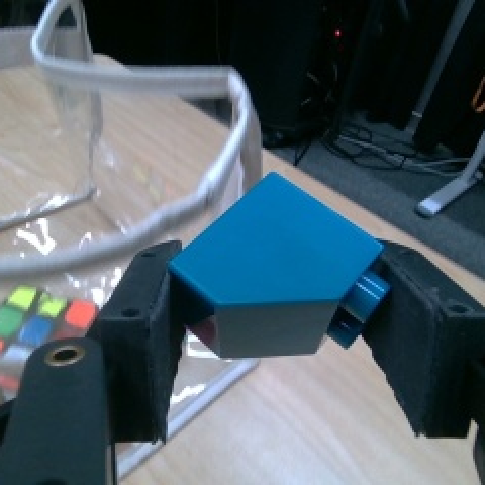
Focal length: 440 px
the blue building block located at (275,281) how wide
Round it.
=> About 4 centimeters across.
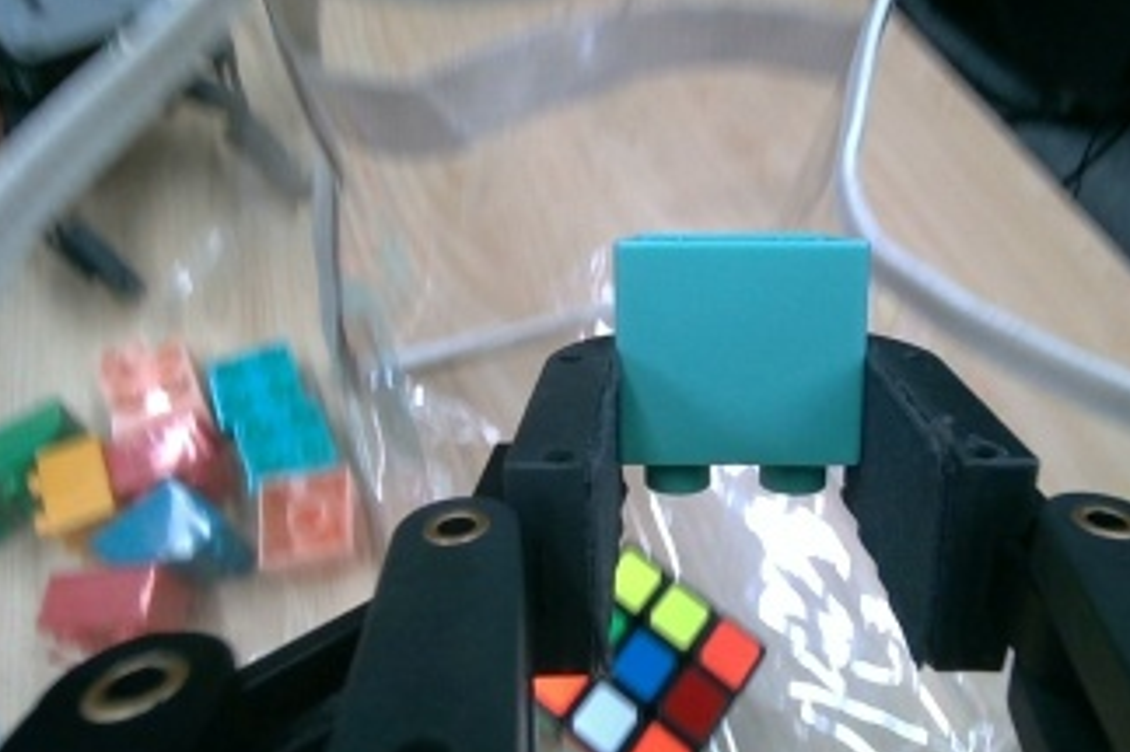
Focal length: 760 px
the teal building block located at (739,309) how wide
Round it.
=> About 3 centimeters across.
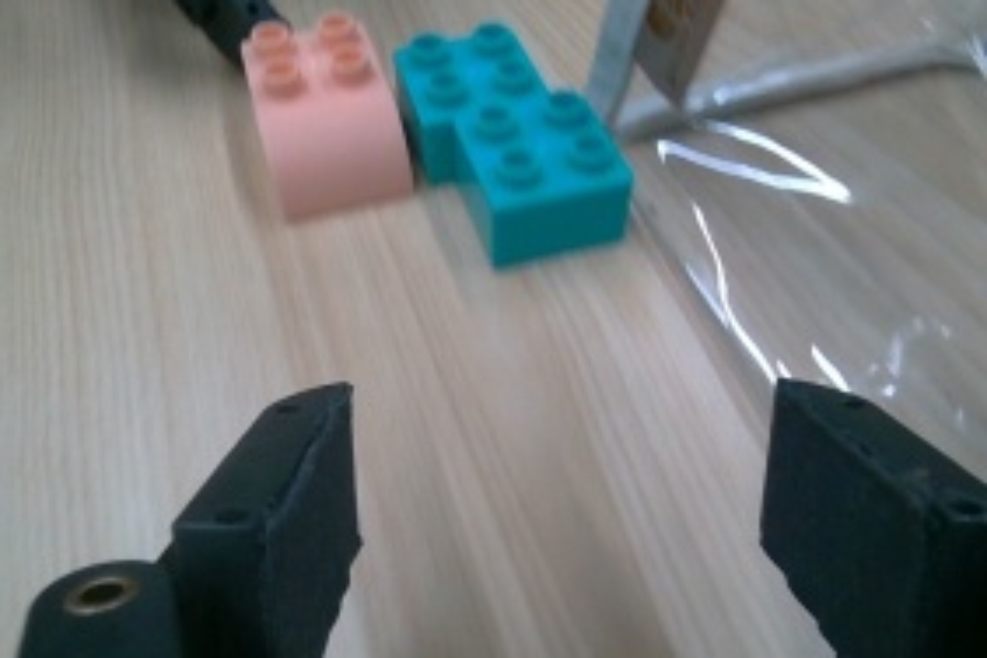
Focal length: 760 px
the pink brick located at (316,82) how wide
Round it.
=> About 3 centimeters across.
